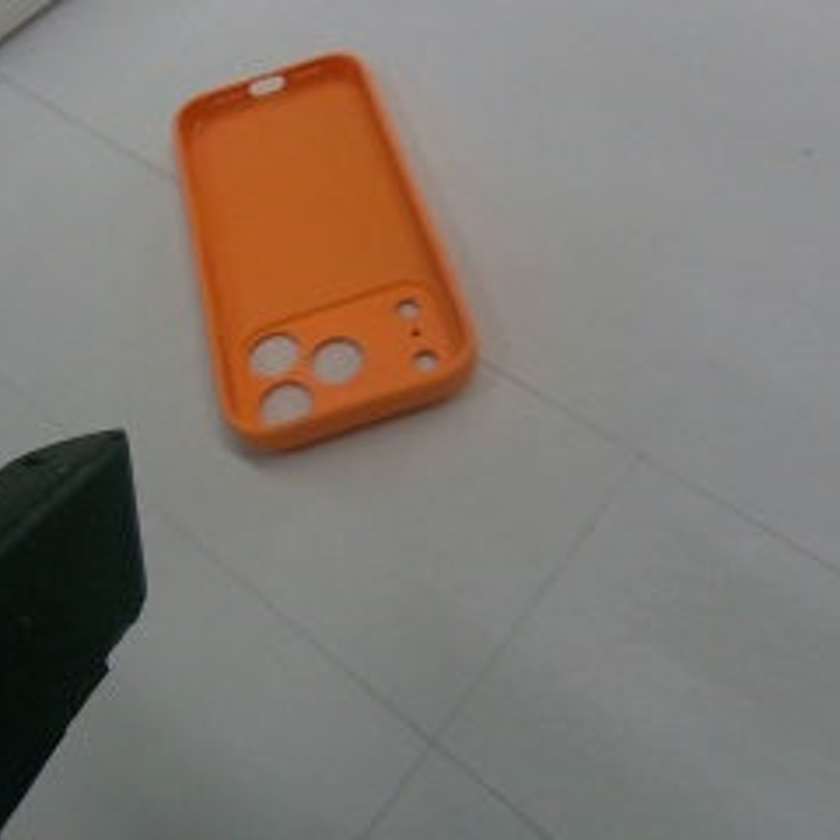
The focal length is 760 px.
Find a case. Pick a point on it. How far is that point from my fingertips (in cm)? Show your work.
Where the fingertips would meet: pixel (499, 478), depth ≈ 11.2 cm
Case: pixel (323, 246), depth ≈ 25.3 cm
Ahead = object depth - fingertip depth = 25.3 - 11.2 = 14.1 cm
Right of the fingertips ≈ -4.7 cm
Down from the fingertips ≈ -6.7 cm
Total distance = sqrt(ahead^2 + right^2 + down^2) = sqrt(14.1^2 + (-4.7)^2 + (-6.7)^2) = 16.3 cm
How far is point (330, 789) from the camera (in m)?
0.18
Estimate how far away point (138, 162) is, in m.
0.28
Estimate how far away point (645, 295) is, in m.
0.23
